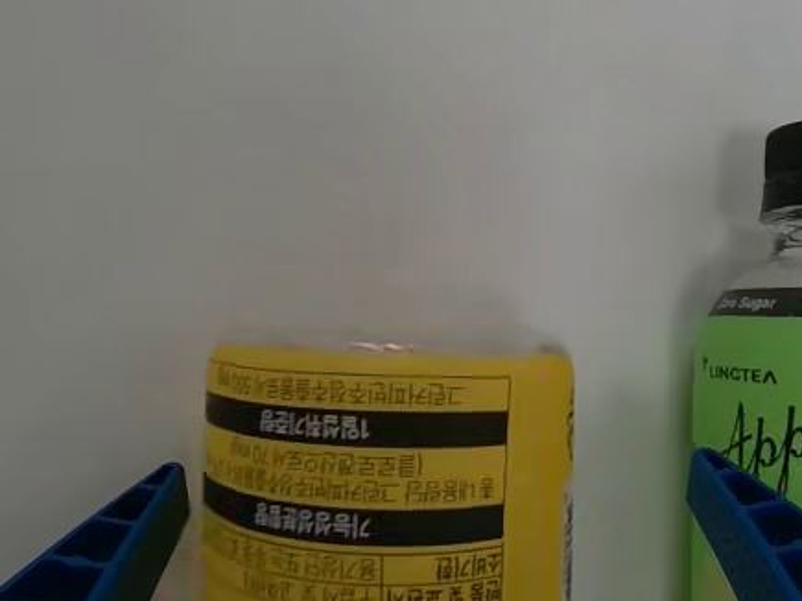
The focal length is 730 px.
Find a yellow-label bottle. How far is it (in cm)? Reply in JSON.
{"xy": [386, 600], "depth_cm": 9.6}
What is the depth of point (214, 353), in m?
0.114
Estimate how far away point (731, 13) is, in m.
0.209
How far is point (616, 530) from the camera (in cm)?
18.6
